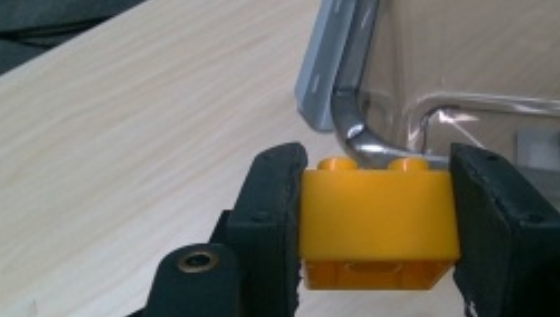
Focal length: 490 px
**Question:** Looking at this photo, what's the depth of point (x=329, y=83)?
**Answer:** Roughly 0.220 metres.

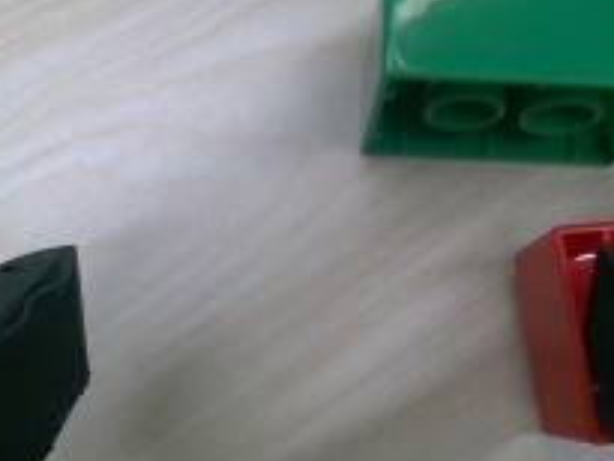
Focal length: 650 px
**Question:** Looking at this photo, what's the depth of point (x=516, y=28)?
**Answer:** Roughly 0.099 metres.

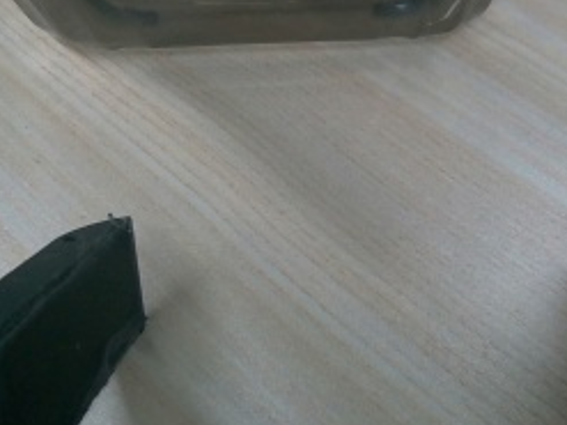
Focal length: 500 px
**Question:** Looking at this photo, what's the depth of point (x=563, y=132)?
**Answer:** Roughly 0.112 metres.

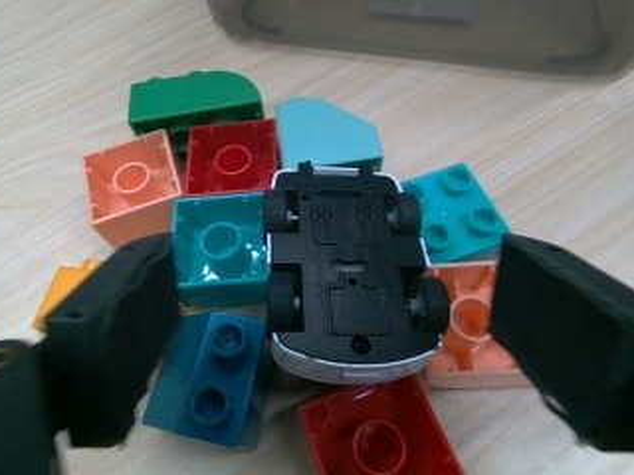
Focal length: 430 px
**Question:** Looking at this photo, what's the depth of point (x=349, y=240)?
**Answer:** Roughly 0.114 metres.

